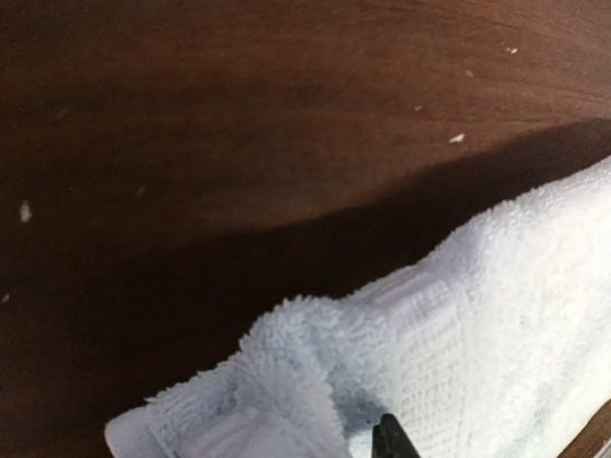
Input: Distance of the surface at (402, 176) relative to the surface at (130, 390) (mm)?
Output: 95 millimetres.
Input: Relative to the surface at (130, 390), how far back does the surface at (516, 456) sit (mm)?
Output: 57 millimetres.
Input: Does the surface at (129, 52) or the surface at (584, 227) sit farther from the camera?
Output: The surface at (584, 227).
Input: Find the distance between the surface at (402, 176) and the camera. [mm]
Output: 106 millimetres.
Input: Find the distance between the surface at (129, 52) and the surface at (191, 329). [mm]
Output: 68 millimetres.
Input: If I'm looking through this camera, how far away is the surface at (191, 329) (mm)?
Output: 90 millimetres.
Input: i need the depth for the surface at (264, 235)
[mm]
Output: 94 millimetres.
